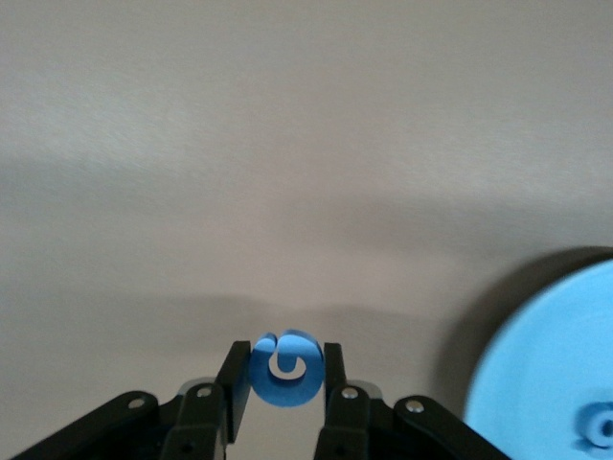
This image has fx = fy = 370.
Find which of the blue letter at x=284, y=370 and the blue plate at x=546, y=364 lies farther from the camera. the blue plate
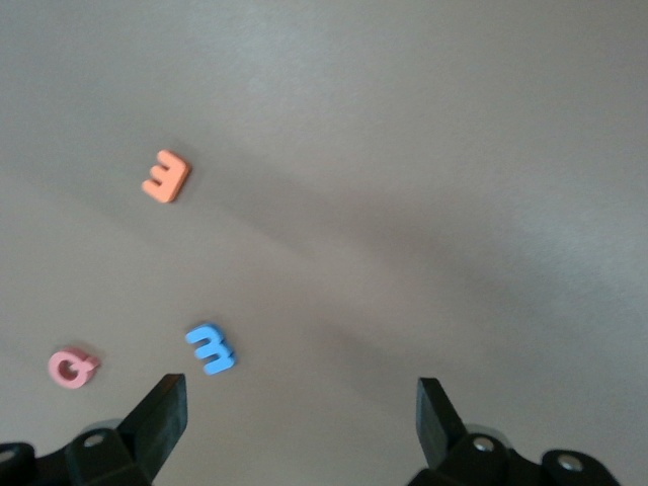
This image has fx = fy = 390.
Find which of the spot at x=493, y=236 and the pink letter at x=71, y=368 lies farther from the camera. the pink letter at x=71, y=368
